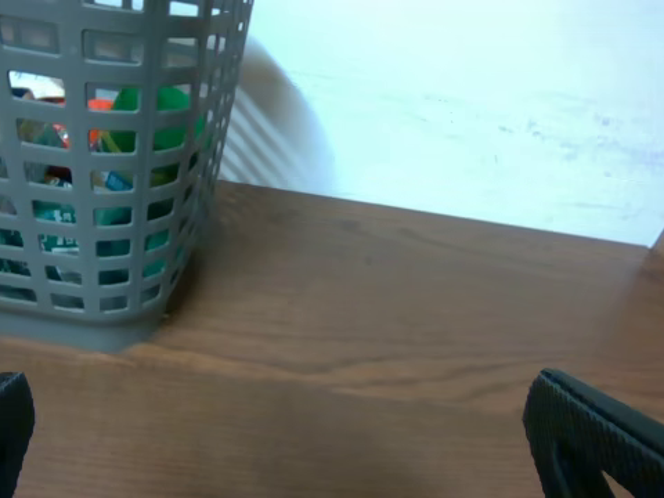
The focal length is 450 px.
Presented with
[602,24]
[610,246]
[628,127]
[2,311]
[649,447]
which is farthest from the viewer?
[610,246]

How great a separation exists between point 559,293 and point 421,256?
0.16m

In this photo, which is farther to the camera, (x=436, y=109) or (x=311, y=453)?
(x=436, y=109)

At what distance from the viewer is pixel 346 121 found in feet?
1.91

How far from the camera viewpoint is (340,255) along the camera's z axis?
19.73 inches

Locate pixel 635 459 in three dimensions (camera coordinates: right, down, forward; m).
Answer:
(0.044, 0.031, 0.071)

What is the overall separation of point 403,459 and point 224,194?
0.39 m

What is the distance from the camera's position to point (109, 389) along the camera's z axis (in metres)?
0.28

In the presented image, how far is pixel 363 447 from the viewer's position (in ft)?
0.97

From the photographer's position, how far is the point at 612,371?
42.6 cm

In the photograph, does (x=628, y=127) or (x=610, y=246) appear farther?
(x=610, y=246)

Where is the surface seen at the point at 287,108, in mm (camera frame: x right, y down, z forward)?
(-58, -179, 568)

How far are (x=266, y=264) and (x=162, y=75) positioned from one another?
26.4cm

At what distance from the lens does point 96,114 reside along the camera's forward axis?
20.3 cm

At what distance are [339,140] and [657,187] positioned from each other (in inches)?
17.45

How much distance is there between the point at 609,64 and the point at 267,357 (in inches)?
21.08

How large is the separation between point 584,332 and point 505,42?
13.27 inches

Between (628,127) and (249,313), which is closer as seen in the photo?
(249,313)

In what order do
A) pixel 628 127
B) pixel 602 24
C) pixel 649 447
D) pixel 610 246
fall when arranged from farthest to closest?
pixel 610 246 > pixel 628 127 > pixel 602 24 > pixel 649 447

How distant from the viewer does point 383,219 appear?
1.998 ft

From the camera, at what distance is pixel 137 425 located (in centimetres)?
26.8

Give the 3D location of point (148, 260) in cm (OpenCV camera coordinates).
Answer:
(-11.7, 0.8, 27.5)

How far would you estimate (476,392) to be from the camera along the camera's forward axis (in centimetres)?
36.4
